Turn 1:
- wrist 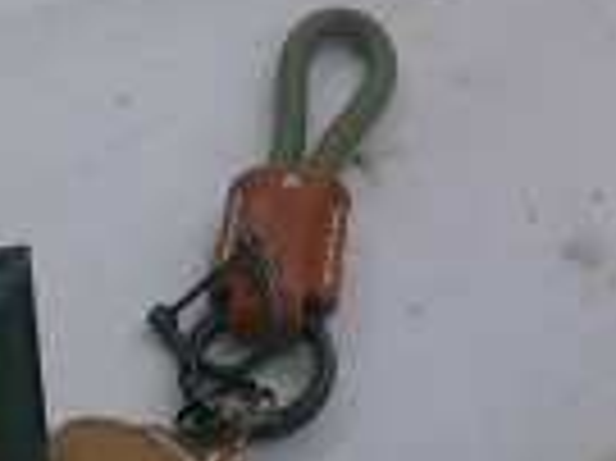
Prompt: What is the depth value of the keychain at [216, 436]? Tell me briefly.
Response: The depth is 161 mm.

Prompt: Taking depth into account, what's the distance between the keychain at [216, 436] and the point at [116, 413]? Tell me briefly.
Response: The distance is about 20 mm.

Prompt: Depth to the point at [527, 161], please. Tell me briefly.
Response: About 223 mm from the camera.

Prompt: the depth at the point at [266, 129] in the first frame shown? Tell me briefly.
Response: Looks like 227 mm.

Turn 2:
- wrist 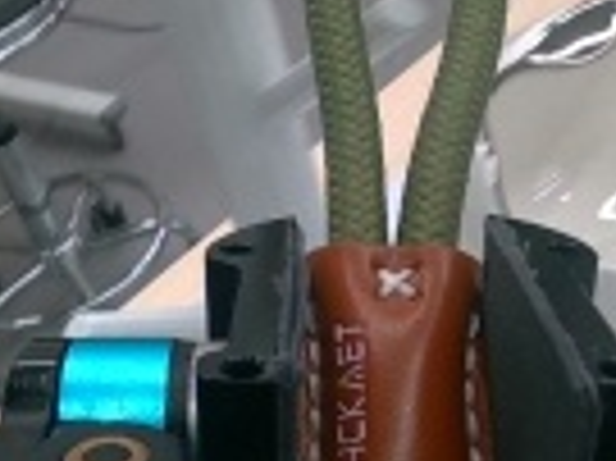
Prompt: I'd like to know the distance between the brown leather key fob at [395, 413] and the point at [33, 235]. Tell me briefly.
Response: That's roughly 1284 mm.

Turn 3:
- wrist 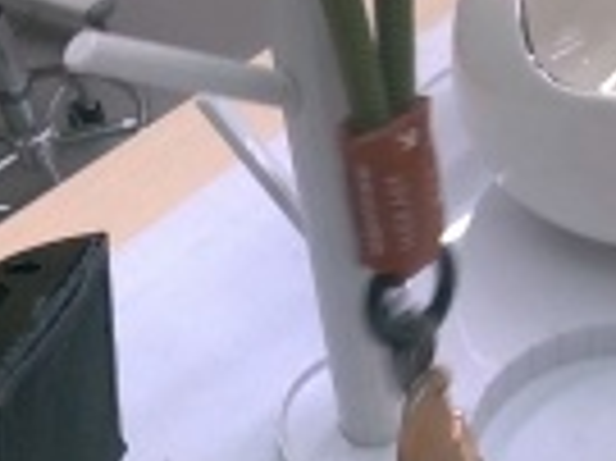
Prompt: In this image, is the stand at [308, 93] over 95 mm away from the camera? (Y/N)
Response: Y

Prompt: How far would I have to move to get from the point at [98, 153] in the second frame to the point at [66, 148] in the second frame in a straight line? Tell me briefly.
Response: They're about 73 mm apart.

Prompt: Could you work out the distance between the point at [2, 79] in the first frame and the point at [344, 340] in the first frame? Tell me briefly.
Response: They're about 108 mm apart.

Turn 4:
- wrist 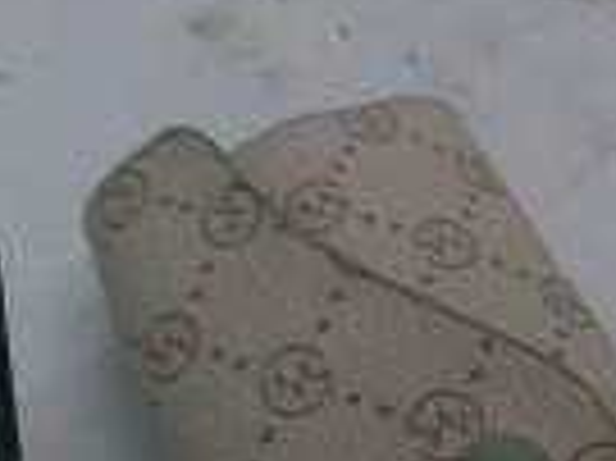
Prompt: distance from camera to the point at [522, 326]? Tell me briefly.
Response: Close to 123 mm.

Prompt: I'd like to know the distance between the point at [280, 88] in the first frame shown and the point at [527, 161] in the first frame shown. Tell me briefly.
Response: About 58 mm apart.

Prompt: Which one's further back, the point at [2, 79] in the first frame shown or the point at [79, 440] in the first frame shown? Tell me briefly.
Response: That's the point at [2, 79] in the first frame shown.

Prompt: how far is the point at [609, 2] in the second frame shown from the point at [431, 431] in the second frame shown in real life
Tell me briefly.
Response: I'd say 262 mm.

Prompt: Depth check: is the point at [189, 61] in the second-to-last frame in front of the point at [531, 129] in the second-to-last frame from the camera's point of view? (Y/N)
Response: Y

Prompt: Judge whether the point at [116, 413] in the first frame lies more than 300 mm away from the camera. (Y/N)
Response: N

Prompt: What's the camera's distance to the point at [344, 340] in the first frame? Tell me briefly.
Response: The depth is 183 mm.

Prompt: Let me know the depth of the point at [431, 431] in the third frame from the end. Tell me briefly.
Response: 96 mm from the camera.

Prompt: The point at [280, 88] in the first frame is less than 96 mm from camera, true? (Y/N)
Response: N

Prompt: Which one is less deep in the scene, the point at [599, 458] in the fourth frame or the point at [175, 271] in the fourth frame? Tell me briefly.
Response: The nearer one is the point at [599, 458] in the fourth frame.

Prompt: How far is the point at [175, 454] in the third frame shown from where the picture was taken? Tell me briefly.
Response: The point at [175, 454] in the third frame shown sits about 305 mm away.

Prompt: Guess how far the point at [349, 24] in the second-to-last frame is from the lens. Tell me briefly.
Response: The depth is 183 mm.

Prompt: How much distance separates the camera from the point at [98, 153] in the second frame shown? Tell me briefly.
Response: About 1734 mm from the camera.

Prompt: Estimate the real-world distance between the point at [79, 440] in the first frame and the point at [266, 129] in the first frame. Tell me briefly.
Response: About 91 mm.

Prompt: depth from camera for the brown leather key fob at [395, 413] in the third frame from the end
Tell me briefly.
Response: 96 mm, roughly.

